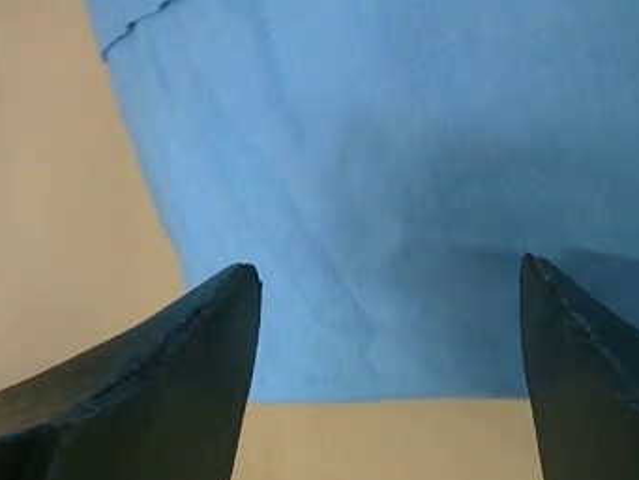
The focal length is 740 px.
does the camera sit more than 21 cm from the shirt at (467, 66)
Options: No | Yes
No
I want to know how far pixel (437, 66) is from the camera.
Options: 10.9 cm | 16.1 cm
16.1 cm
What depth does the camera see pixel (503, 190) at?
Options: 39.4 cm | 24.7 cm | 9.7 cm | 15.5 cm
15.5 cm
Pixel (576, 100) or pixel (313, 432): which one is farther away from the camera?
Options: pixel (576, 100) | pixel (313, 432)
pixel (313, 432)
Say the depth of pixel (150, 119).
Options: 13.2 cm | 25.4 cm
25.4 cm
Estimate how far from the lens pixel (143, 66) is.
Options: 16.7 cm | 11.2 cm | 24.9 cm | 7.5 cm
24.9 cm
